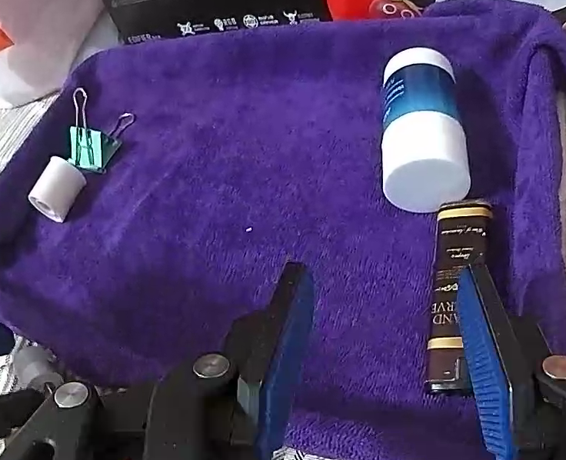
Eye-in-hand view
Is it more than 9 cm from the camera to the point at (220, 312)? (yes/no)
yes
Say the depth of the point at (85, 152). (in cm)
roughly 30.2 cm
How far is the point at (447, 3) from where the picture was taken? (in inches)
roughly 8.6 in
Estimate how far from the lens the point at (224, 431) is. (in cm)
roughly 7.2 cm
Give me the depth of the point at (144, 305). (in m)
roughly 0.224 m
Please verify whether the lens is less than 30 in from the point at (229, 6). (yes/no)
yes
